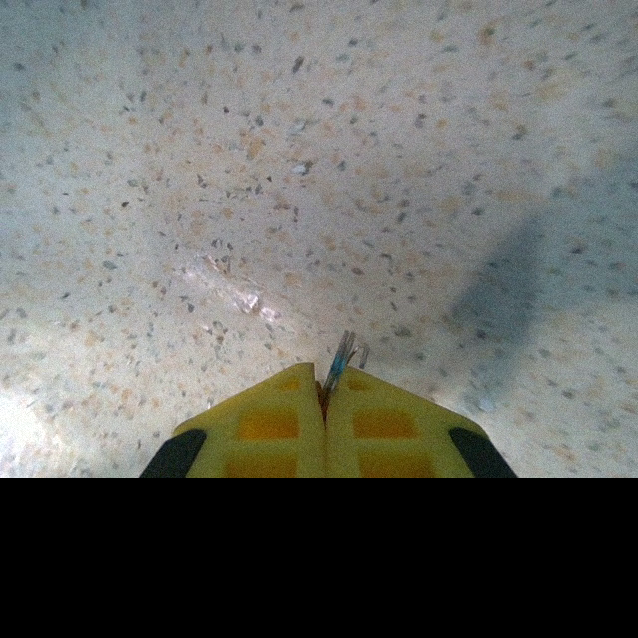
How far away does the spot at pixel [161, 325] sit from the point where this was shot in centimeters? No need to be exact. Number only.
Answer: 12
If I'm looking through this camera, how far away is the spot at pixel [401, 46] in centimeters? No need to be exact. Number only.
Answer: 10
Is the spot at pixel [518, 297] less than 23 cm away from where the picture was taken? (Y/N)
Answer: Y.
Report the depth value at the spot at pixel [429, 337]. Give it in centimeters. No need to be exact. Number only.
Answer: 11
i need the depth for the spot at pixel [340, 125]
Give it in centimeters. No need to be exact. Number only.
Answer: 10
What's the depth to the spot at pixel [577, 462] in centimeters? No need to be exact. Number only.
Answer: 10
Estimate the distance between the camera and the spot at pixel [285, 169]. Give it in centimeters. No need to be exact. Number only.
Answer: 11
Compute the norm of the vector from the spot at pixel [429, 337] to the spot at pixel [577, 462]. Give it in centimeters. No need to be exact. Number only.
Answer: 5
